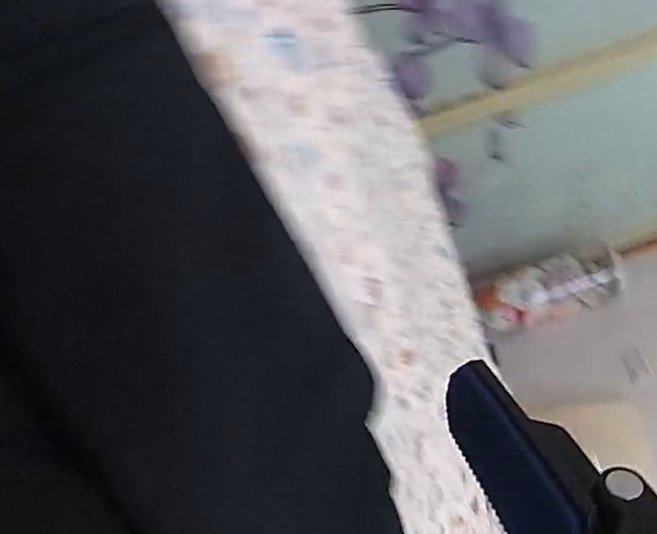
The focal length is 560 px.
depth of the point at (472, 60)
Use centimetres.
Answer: 207
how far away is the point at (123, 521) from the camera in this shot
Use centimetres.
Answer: 15
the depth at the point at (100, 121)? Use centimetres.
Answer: 16
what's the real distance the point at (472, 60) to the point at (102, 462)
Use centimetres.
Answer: 221
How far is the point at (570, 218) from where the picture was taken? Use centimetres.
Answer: 239
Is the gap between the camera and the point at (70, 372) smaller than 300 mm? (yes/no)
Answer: yes
